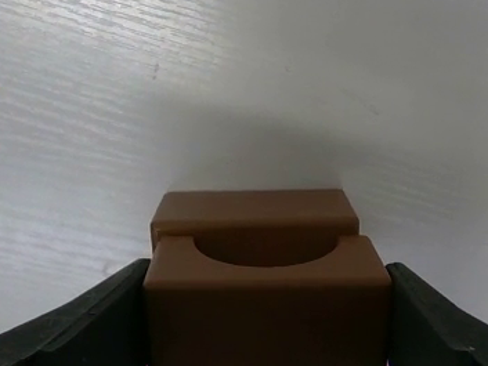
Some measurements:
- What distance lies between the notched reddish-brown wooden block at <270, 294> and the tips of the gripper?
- The notched reddish-brown wooden block at <270, 294> is 2.3 cm away.
